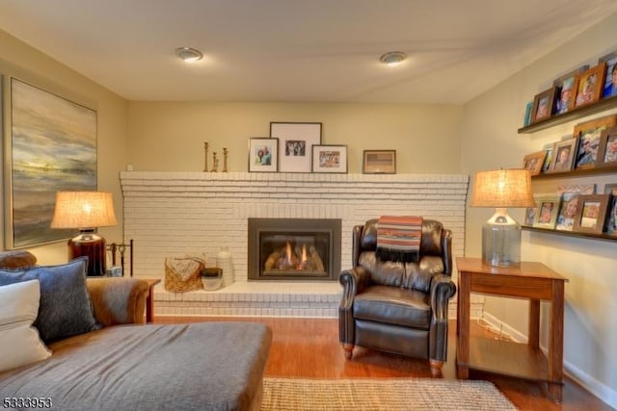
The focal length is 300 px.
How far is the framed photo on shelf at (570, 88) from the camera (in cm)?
203.9
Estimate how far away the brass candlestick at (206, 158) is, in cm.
342.8
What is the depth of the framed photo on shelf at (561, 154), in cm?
203.7
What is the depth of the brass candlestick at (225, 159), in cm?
342.6
